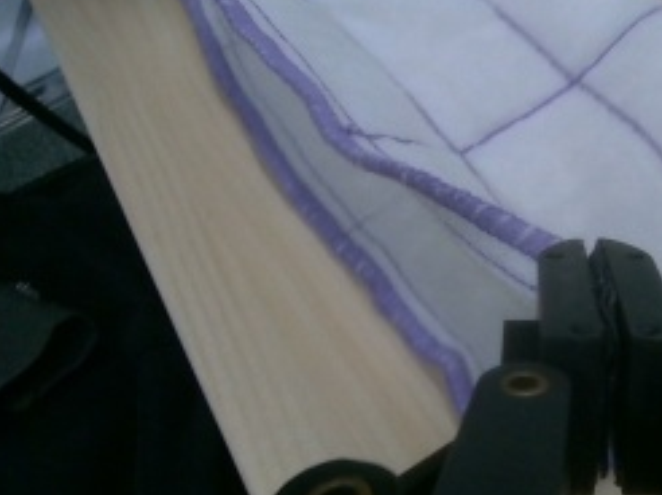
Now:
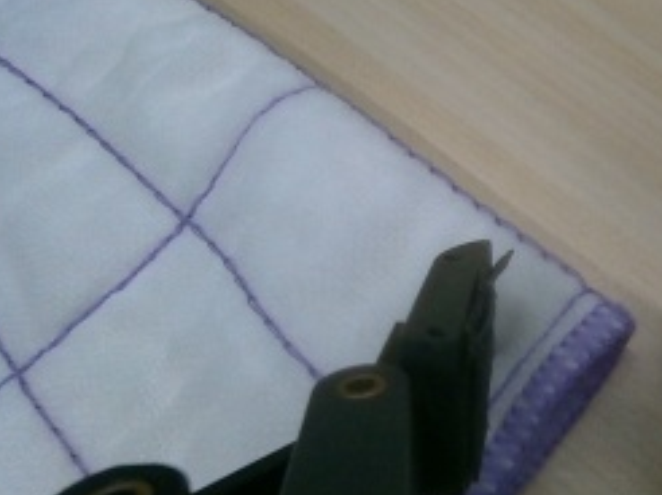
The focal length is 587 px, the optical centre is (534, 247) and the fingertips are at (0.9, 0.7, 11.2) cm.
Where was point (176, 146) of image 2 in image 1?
[576, 31]
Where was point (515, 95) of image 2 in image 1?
out of view
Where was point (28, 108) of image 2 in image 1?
out of view
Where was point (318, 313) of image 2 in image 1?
out of view
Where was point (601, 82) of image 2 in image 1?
out of view
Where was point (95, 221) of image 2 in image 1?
[509, 73]
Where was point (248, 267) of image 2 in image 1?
[636, 110]
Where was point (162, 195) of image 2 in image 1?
[558, 63]
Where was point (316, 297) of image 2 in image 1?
out of view
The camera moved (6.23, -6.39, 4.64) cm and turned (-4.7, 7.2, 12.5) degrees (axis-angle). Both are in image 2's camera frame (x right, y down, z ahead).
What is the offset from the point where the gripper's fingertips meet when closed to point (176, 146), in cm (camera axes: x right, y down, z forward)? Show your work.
In image 1: (576, 31)
Lens distortion: small
With the camera's turn undone = (576, 31) rotated by (4.7, -7.2, -12.5) degrees = (448, -22)
Parallax in x = 448 − 176 = 272 px
Pixels from centre = 448 − 534 = -86 px
Depth = (focal length × move right − pixels from centre × move ahead) / parallax = (587 × 6.23 − (-86) × 4.64) / 272 = (3657.01 − (-399.04)) / 272 = 4056.05 / 272 = 14.9 cm
Right of the camera = (x − centre x) × depth / focal length = (176 − 534) × 14.9 / 587 = -9.1 cm
Down from the camera = (y − centre y) × depth / focal length = (146 − 247) × 14.9 / 587 = -2.6 cm
From the fingertips = (right, down, depth) − fingertips = (-9.1, -2.6, 14.9) − (0.9, 0.7, 11.2) = (-10.0, -3.3, 3.7) cm
Between the fingers? no
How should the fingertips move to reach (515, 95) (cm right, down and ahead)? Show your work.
In image 1: out of view, so can't triangulate
Depth ≈ 14.9 cm
Right of the camera = (x − centre x) × depth / focal length = (515 − 534) × 14.9 / 587 = -0.5 cm
Down from the camera = (y − centre y) × depth / focal length = (95 − 247) × 14.9 / 587 = -3.9 cm
From the fingertips = (right, down, depth) − fingertips = (-0.5, -3.9, 14.9) − (0.9, 0.7, 11.2) = (-1.4, -4.6, 3.7) cm
Between the fingers? no
